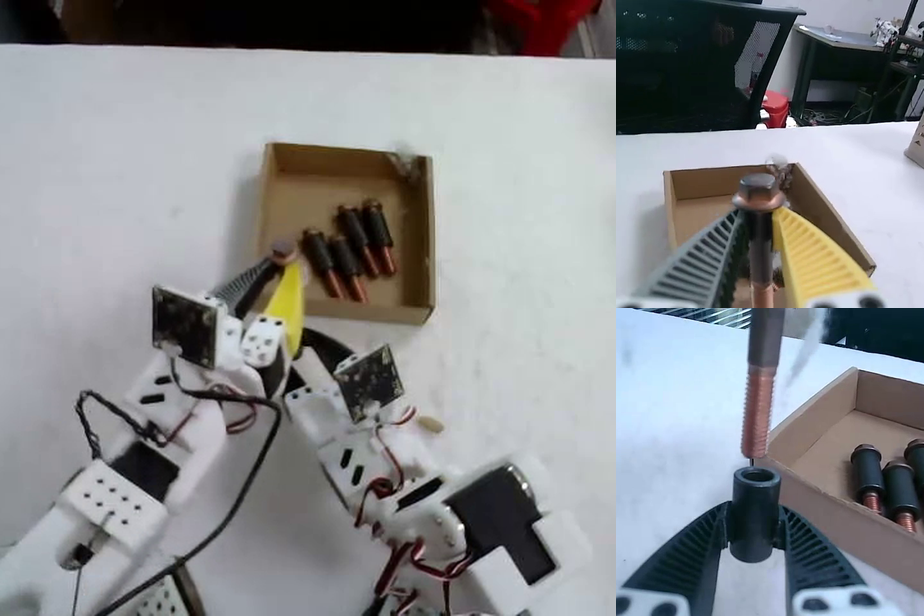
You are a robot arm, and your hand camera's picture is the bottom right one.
From one end to the other, the sleeve near (756,532) is roughly 41 millimeters.
To fit around the sleeve near (756,532), the fingers should spread 21 millimeters.
The image puts the sleeve near (756,532) at a depth of 121 millimeters.
